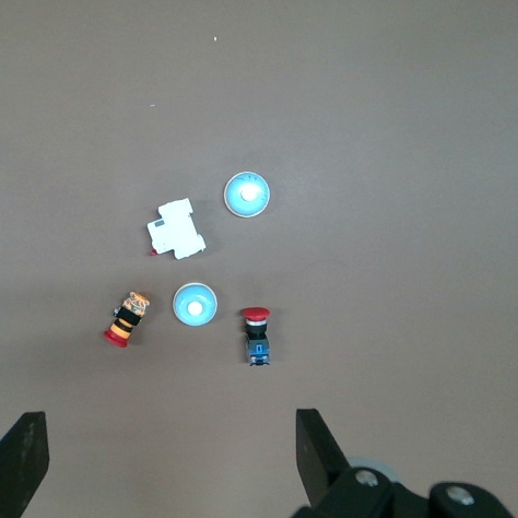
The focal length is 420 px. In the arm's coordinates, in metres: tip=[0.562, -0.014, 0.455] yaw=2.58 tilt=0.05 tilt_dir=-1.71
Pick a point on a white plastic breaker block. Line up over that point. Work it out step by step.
White plastic breaker block: pixel (176, 230)
Going straight down, the gripper lands at: (195, 283)
Offset right in the picture: about -0.025 m
Offset up in the picture: about 0.077 m
Picture right, in the arm's axes = (cos(yaw), sin(yaw)) = (cos(2.58), sin(2.58)) = (-0.846, 0.533)
Picture up, in the arm's axes = (-sin(yaw), cos(yaw)) = (-0.533, -0.846)
Move = offset right * picture right + offset up * picture up = -0.025 * (-0.846, 0.533) + 0.077 * (-0.533, -0.846) = (-0.020, -0.078) m
Goal = tip + move = (0.562, -0.014) + (-0.020, -0.078) = (0.542, -0.092) m
Length of the move = sqrt((-0.020)^2 + (-0.078)^2) = 0.081 m
Already lined up (within 0.02 m)? 0.081 >= 0.02, so no
